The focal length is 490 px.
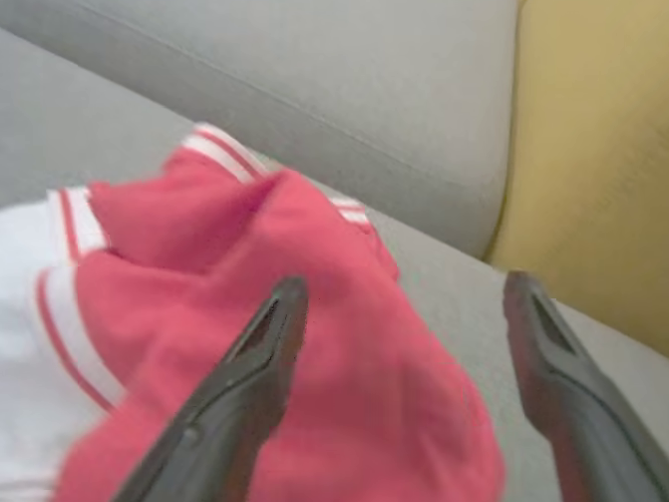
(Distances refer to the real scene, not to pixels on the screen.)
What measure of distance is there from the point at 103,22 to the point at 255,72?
0.479ft

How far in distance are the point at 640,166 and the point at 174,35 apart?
437 mm

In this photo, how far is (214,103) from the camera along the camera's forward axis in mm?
479

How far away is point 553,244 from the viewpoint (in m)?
0.451

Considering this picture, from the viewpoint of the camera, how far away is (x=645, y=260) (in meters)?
0.388

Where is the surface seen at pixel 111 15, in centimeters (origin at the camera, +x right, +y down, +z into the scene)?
(-20.8, -22.1, 48.6)

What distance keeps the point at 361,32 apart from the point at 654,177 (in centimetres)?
36.9

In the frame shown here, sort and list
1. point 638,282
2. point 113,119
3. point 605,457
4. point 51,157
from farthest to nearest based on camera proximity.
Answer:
point 638,282
point 113,119
point 51,157
point 605,457

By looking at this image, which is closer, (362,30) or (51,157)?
(51,157)

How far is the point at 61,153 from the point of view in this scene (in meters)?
0.284

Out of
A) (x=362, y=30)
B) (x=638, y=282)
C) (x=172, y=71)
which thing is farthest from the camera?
(x=362, y=30)

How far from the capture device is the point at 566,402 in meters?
0.072

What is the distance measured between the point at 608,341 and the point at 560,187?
0.172 metres

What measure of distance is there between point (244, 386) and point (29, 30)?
0.547 m

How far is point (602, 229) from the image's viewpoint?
0.404m

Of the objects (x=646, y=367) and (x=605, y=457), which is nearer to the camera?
(x=605, y=457)

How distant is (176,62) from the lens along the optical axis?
480mm

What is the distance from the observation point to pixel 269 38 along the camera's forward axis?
51.3 cm

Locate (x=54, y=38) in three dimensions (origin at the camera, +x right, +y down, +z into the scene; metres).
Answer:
(-0.261, -0.199, 0.488)

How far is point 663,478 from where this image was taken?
0.057 metres

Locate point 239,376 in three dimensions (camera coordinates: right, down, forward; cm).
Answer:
(-1.5, 2.1, 8.3)

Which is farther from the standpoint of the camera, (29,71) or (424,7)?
(424,7)

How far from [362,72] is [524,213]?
228 millimetres
